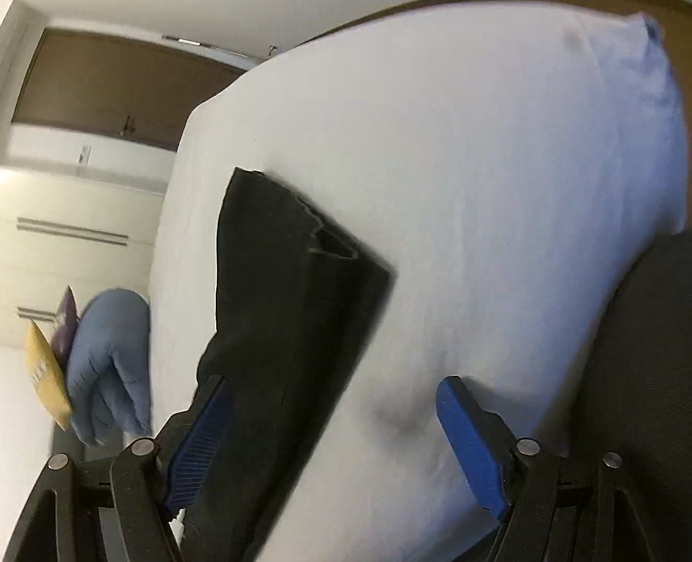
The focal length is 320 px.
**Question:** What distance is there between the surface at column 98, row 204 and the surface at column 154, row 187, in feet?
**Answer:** 2.1

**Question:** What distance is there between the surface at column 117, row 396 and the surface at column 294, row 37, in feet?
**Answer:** 7.1

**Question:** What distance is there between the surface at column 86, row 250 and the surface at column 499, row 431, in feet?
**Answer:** 9.1

